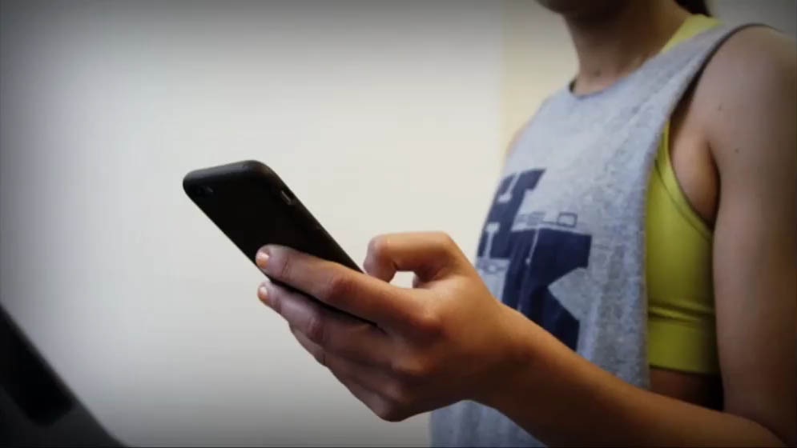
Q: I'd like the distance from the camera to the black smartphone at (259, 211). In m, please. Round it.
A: About 0.31 meters.
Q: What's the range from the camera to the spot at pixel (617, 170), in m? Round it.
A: Depth: 0.43 meters.
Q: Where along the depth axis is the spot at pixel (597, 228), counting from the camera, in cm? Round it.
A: 43 centimeters.
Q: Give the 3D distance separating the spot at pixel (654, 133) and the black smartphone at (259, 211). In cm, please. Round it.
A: Straight line: 27 centimeters.
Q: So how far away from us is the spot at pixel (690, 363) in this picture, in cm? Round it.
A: 41 centimeters.
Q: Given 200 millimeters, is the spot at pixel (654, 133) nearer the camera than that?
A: No.
